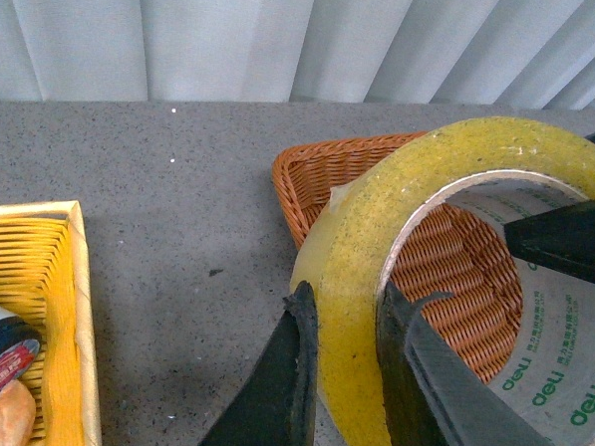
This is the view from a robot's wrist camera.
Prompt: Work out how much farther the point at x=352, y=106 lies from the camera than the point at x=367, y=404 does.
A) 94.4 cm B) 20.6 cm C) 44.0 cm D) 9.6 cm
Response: C

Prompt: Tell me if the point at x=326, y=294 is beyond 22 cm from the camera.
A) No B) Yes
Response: A

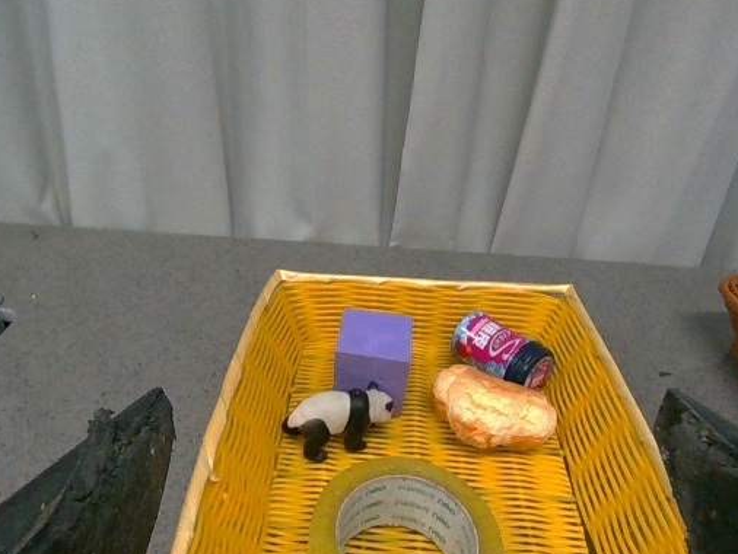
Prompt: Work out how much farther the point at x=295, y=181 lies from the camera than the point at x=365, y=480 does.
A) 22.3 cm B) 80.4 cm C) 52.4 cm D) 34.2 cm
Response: D

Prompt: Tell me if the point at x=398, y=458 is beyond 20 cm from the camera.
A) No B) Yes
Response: B

